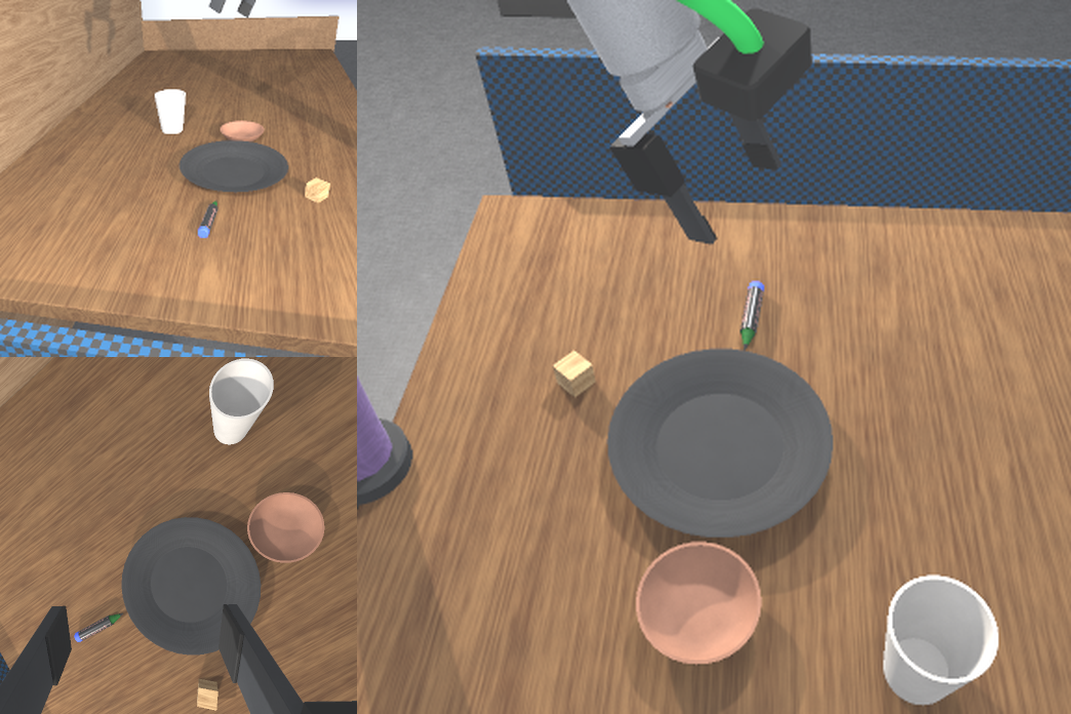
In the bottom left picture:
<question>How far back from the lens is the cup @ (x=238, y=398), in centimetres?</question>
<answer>Approximately 40.5 centimetres.</answer>
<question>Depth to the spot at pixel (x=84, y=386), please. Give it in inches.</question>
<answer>Approximately 18.3 inches.</answer>
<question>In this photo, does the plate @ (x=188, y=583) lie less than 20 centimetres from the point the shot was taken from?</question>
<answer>no</answer>
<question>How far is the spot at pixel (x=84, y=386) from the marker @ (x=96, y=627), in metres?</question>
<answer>Best guess: 0.449 metres.</answer>
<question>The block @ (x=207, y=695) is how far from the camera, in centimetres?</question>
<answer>I'd estimate 36.5 centimetres.</answer>
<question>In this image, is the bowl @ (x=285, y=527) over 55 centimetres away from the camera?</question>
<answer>no</answer>
